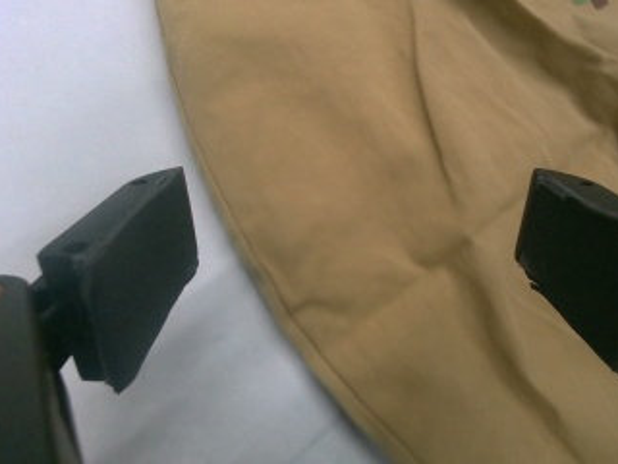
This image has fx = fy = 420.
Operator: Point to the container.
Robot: I don't see any container in this image.
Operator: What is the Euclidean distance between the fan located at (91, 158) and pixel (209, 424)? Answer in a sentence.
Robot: I don't see the fan anywhere in the frame.
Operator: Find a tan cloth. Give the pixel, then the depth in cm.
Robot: (373, 194), 15.1 cm
